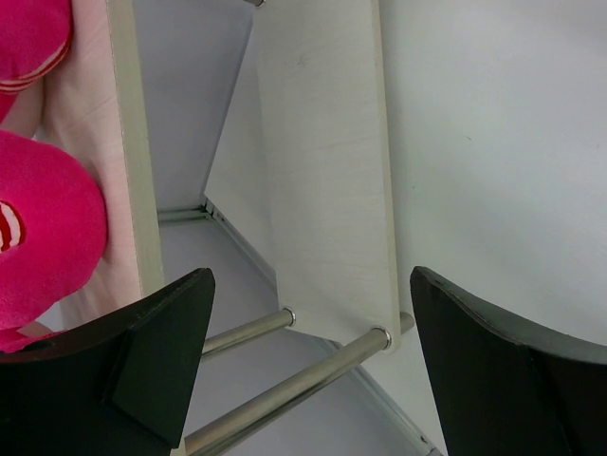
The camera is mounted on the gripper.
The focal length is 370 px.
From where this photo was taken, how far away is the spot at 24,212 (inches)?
Its depth is about 8.0in.

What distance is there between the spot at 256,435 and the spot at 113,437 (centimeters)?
My estimate is 46.6cm.

